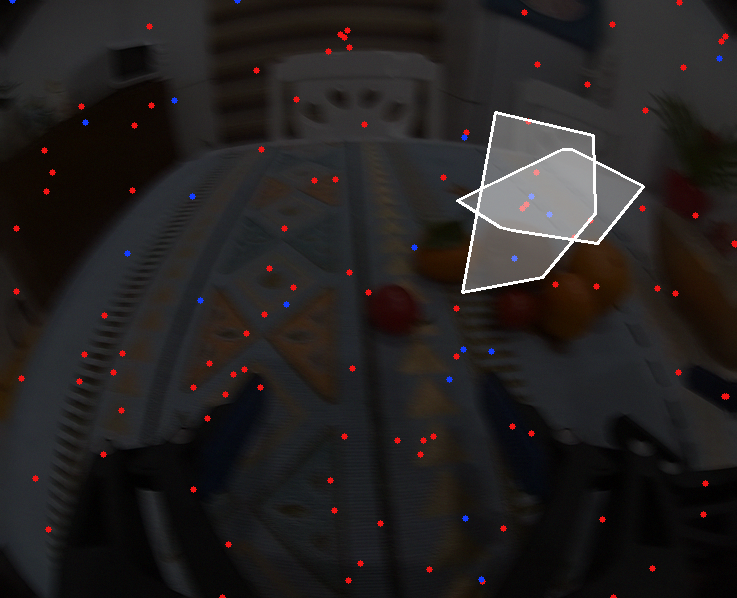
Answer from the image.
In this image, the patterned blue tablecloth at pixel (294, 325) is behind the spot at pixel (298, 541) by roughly 8.7 cm.
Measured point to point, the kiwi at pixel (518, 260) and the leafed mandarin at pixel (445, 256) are 4.9 cm apart.
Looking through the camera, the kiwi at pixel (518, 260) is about 17.3 cm away.
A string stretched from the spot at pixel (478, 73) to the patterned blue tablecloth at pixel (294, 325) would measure 113.9 cm.
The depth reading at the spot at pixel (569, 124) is 51.2 cm.
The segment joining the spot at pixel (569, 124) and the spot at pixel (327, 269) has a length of 72.6 cm.
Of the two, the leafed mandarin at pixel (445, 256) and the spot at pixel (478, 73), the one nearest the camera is the leafed mandarin at pixel (445, 256).
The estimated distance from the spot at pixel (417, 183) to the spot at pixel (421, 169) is 5.1 cm.
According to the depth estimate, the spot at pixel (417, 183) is 33.1 cm from the camera.
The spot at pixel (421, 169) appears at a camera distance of 36.5 cm.
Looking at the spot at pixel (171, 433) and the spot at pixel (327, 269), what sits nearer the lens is the spot at pixel (171, 433).
